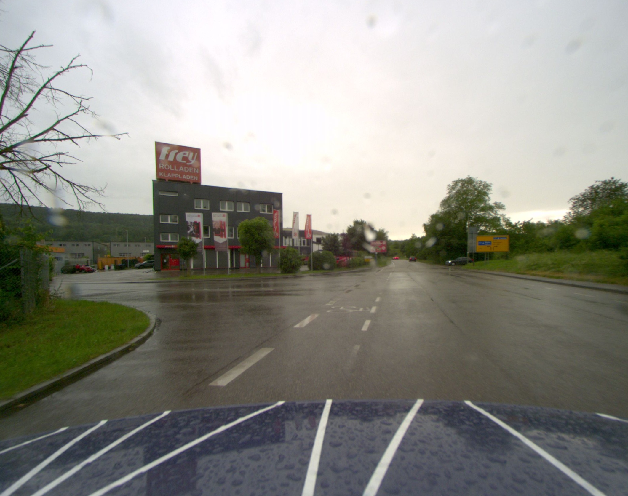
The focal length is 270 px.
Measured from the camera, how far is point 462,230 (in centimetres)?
4631

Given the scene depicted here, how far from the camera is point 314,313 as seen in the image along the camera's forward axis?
8.41 meters

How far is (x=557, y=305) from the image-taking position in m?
7.94

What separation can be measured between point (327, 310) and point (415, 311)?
2746mm

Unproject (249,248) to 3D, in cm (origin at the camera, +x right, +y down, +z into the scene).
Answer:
(-660, 8, 2894)

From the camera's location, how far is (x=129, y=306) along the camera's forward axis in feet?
39.6

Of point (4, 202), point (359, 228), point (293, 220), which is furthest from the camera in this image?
point (359, 228)

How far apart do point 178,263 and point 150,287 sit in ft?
65.4

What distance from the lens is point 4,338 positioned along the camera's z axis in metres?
6.71

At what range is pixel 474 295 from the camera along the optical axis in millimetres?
10319

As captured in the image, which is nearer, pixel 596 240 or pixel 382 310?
pixel 382 310

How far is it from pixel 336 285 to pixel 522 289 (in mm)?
9629

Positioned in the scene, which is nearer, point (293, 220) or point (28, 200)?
point (28, 200)

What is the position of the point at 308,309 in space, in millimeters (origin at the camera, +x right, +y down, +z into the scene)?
(-135, 2145, 9301)

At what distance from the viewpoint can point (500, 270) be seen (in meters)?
24.3

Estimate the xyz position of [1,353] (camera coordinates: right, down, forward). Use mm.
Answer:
(-6153, 2109, 5626)

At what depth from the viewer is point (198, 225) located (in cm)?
2868

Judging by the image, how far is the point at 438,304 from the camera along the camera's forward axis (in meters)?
8.76

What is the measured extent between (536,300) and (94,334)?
43.5ft

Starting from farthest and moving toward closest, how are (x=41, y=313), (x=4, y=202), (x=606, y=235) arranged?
(x=606, y=235), (x=4, y=202), (x=41, y=313)

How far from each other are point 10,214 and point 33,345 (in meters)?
7.16

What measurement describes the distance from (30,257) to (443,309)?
12655 mm
